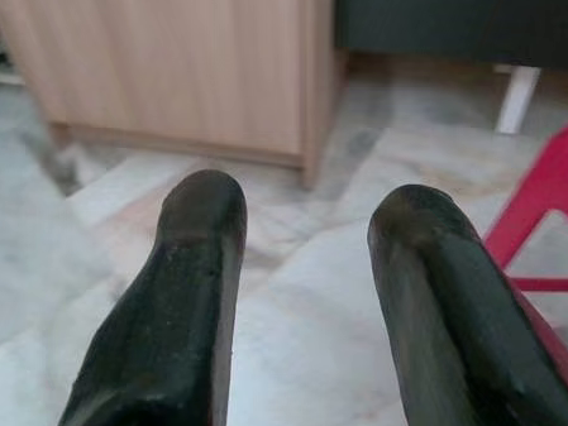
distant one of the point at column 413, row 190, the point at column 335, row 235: point at column 335, row 235
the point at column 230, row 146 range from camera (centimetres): 97
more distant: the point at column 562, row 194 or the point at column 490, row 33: point at column 490, row 33
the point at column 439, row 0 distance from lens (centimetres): 84
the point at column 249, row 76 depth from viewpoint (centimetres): 84
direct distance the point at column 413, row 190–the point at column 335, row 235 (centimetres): 84
